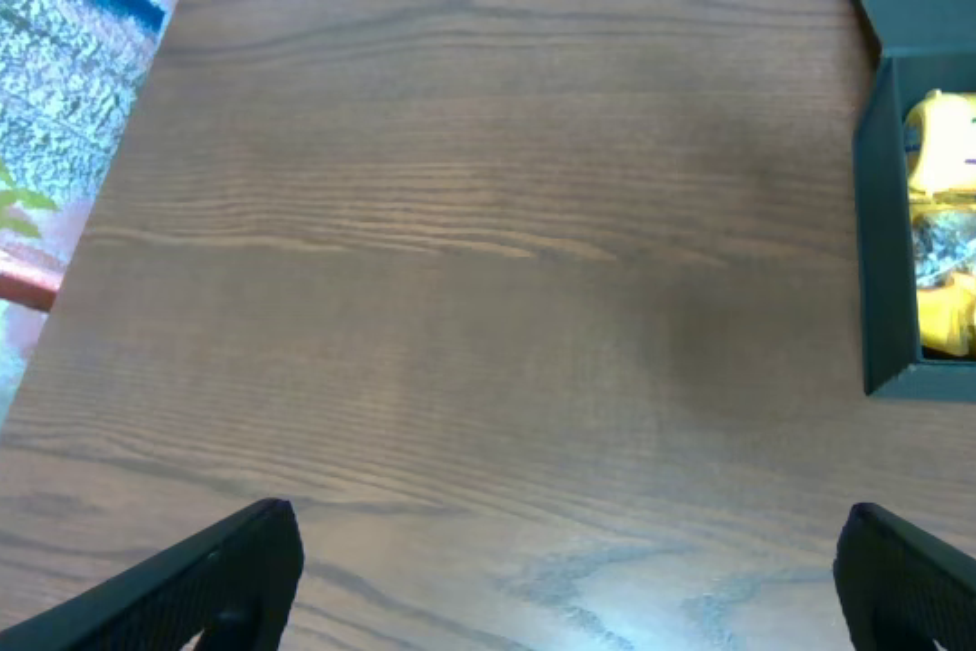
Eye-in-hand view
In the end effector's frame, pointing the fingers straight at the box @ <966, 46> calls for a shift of 22.0 centimetres to the right and 7.0 centimetres up.
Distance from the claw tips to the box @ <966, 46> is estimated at 36.4 centimetres.
